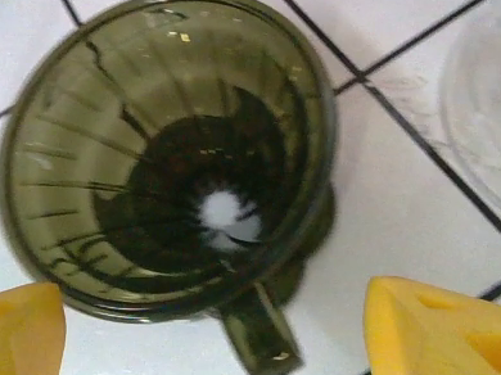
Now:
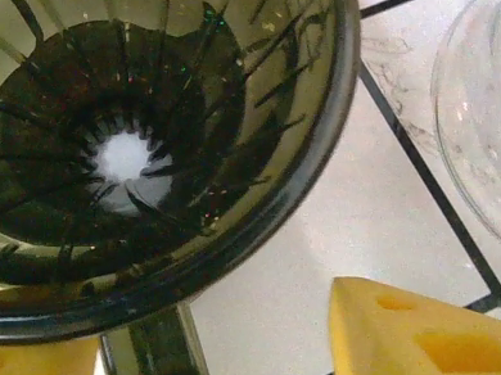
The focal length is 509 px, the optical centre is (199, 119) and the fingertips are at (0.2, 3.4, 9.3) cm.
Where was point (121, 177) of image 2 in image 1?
[220, 225]
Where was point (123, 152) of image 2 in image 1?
[219, 206]
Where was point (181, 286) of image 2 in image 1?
[258, 273]
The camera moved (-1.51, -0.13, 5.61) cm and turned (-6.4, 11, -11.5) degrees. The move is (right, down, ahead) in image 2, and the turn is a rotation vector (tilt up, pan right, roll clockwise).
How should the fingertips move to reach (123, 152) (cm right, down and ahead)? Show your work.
Match in image 1: (219, 206)
Lens distortion: small, but there's too little parallax to triangulate reliably
Depth ≈ 15.5 cm
Right of the camera = (x − centre x) × depth ÷ focal length = (123 − 199) × 15.5 ÷ 509 = -2.3 cm
Down from the camera = (y − centre y) × depth ÷ focal length = (152 − 119) × 15.5 ÷ 509 = 1.0 cm
From the fingertips = (right, down, depth) − fingertips = (-2.3, 1.0, 15.5) − (0.2, 3.4, 9.3) = (-2.5, -2.4, 6.2) cm
Between the fingers? no
